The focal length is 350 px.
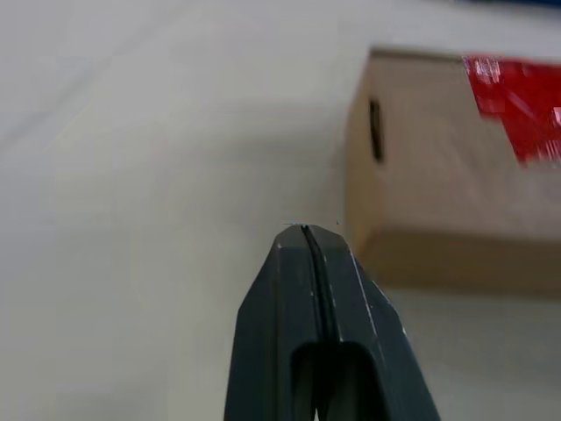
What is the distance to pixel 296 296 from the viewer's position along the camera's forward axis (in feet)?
0.20

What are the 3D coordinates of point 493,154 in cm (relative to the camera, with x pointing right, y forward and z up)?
(8.6, 13.7, 2.3)

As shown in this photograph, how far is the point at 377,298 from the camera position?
6.4 cm

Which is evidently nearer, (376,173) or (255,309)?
(255,309)

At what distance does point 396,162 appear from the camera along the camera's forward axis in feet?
0.46

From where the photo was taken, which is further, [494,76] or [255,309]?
[494,76]

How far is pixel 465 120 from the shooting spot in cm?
14.6

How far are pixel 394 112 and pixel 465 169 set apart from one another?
4.0 centimetres

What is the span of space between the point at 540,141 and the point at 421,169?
5.0cm

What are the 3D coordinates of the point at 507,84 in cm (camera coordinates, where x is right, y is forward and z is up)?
(10.2, 15.2, 5.7)

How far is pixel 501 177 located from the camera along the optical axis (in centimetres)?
13.2

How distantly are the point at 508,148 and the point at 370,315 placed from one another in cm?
11.7

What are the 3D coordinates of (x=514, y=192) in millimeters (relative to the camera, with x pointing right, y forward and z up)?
(89, 129, 7)

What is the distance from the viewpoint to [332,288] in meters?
0.06

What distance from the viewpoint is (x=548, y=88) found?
0.15 m

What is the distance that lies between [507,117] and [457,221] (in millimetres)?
56

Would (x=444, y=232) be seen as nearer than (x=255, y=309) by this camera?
No

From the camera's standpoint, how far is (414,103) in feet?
0.50

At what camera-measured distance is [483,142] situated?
140 mm

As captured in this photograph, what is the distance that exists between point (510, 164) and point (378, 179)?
53 millimetres

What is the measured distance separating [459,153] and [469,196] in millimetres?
20
